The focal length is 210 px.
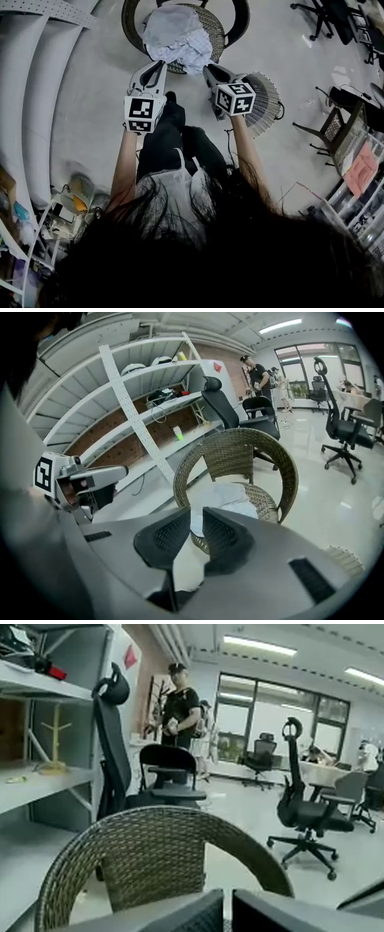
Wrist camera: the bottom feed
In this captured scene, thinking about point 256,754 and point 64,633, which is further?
point 256,754

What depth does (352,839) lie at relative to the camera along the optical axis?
199.5 cm

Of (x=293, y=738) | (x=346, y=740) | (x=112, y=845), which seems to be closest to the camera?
(x=112, y=845)

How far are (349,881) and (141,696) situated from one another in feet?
11.78

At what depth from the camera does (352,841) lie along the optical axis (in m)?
1.95

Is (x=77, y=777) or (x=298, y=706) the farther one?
(x=298, y=706)

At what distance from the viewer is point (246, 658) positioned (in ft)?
14.21

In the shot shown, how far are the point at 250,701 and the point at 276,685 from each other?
68.6 centimetres

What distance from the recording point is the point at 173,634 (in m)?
3.16

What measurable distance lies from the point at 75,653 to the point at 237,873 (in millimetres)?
1763

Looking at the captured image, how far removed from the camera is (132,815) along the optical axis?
1.661 feet

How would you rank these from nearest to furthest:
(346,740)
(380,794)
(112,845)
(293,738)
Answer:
1. (112,845)
2. (293,738)
3. (380,794)
4. (346,740)

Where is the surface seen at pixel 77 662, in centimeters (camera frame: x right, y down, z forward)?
(-70.8, -69.3, 115.4)

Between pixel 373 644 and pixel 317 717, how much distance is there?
219.5 cm

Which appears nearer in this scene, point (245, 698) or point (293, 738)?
point (293, 738)

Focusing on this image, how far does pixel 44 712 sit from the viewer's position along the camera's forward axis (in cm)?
124.8

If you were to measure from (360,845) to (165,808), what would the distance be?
2.41 metres

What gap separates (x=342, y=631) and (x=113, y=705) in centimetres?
336.5

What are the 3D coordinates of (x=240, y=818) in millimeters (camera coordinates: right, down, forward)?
(569, 478, 2436)

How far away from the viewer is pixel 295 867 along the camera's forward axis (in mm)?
1433

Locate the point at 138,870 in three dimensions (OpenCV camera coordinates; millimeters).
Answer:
(-133, 224, 493)

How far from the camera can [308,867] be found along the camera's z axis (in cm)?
143.3

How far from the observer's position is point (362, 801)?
2208mm
